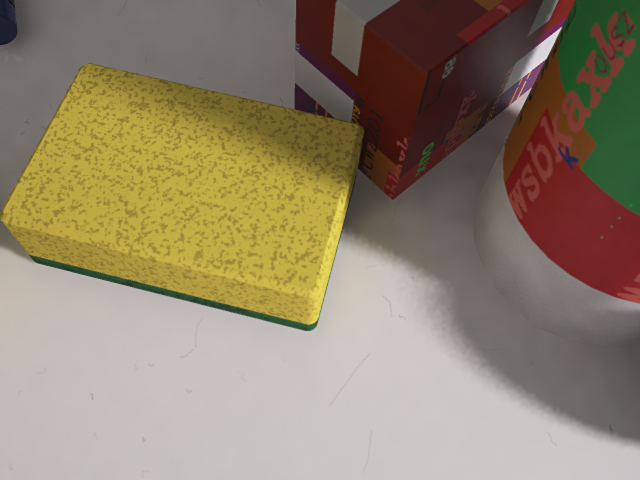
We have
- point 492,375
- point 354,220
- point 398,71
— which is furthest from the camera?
point 354,220

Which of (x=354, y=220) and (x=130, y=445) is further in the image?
(x=354, y=220)

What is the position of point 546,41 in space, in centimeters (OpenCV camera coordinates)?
(8.8, -7.7, 25.6)

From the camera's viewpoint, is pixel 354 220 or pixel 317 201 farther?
pixel 354 220

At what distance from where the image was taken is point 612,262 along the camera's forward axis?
0.187 metres

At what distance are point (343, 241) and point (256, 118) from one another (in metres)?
0.056

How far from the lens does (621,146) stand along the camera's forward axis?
157 millimetres

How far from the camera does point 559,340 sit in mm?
235

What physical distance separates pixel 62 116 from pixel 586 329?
196 millimetres

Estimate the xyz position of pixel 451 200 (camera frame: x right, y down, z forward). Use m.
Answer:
(0.052, -0.016, 0.261)

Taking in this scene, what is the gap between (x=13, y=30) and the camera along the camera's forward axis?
28.1 centimetres

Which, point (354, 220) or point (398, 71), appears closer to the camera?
point (398, 71)

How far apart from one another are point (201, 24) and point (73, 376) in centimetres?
16.5

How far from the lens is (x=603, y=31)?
0.492 ft

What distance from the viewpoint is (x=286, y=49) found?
293 millimetres

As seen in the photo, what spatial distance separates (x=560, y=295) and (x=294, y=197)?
0.305ft

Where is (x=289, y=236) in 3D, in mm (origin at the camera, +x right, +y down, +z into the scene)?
(-10, -1, 212)

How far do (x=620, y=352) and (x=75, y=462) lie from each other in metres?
0.190

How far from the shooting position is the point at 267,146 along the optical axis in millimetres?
228

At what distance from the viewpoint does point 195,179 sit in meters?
0.220

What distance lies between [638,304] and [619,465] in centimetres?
5.7

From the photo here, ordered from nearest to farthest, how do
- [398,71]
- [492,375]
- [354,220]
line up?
[398,71], [492,375], [354,220]

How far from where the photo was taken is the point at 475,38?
0.663 ft
